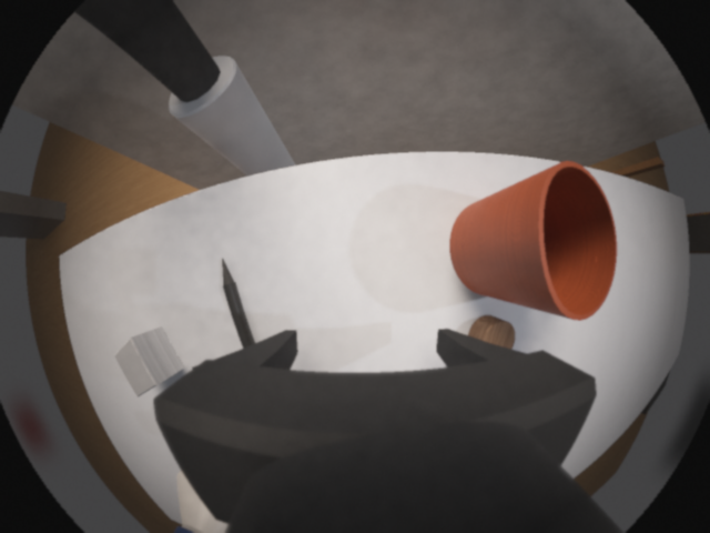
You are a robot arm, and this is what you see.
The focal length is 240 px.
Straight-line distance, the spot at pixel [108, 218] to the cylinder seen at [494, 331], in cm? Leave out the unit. 178.2
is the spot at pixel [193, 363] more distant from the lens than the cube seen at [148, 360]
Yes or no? Yes.
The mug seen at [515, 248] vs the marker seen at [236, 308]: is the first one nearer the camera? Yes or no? Yes.
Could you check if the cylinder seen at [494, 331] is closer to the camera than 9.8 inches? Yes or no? Yes.
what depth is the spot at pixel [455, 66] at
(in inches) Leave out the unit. 12.2
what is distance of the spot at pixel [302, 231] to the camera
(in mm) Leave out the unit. 184
